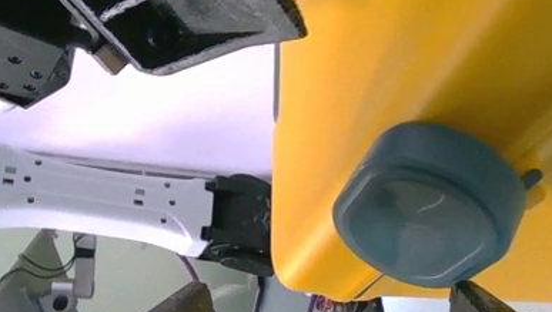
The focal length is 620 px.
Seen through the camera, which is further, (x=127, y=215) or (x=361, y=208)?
(x=127, y=215)

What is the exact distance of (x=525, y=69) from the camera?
0.336ft

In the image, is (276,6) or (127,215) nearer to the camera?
(276,6)

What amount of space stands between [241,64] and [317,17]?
678mm

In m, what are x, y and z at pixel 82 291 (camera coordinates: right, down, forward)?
(-0.327, 0.231, 1.055)

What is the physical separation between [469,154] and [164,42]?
121 millimetres

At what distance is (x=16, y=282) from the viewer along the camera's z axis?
1.00 metres

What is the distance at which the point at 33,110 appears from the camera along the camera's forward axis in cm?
90.1

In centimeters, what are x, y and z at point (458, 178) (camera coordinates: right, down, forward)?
(3.5, 0.4, 11.4)

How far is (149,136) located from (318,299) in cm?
42.0

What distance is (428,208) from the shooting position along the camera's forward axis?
120 millimetres

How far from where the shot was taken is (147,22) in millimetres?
203

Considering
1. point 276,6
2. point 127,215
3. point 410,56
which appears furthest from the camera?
point 127,215

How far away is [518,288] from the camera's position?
0.20 metres

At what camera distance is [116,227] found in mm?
550

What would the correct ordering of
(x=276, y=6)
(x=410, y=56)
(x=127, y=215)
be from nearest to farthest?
(x=410, y=56) → (x=276, y=6) → (x=127, y=215)

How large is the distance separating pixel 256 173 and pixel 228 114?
0.423 ft

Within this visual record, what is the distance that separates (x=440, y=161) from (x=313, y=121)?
7.5 cm

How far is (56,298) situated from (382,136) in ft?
3.38

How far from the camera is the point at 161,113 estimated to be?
36.31 inches

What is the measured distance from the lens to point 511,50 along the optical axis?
0.328ft

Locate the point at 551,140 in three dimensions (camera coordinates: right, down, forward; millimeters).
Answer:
(55, -3, 118)
